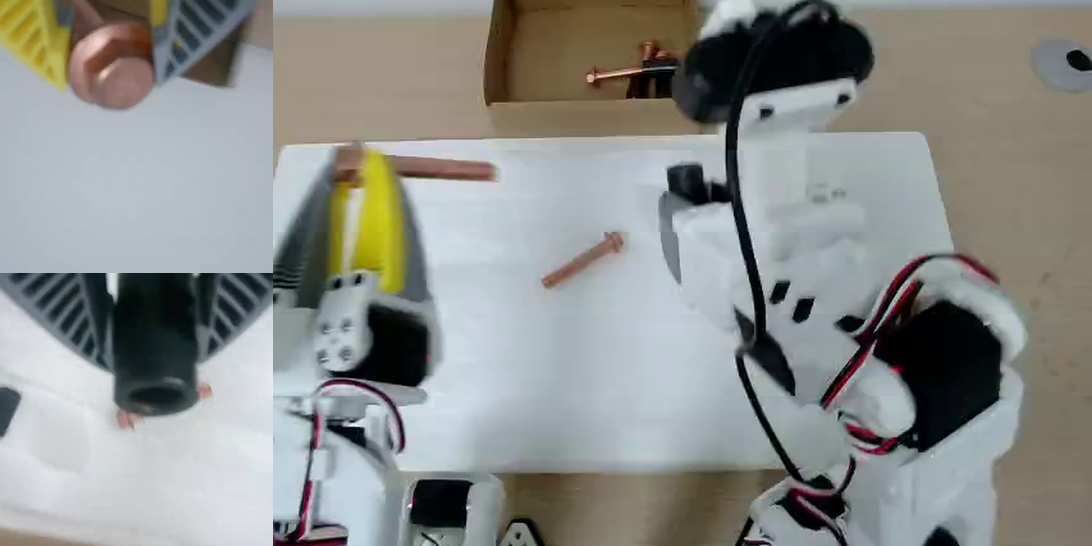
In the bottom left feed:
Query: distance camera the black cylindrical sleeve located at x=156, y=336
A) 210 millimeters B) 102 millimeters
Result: B) 102 millimeters
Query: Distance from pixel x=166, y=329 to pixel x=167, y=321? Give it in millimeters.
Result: 4 millimeters
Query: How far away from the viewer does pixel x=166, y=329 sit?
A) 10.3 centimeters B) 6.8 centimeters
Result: A) 10.3 centimeters
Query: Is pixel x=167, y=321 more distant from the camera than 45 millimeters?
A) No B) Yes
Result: B) Yes
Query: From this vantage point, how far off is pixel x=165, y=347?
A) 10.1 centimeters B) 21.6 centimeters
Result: A) 10.1 centimeters
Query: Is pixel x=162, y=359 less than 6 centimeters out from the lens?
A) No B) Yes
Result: A) No
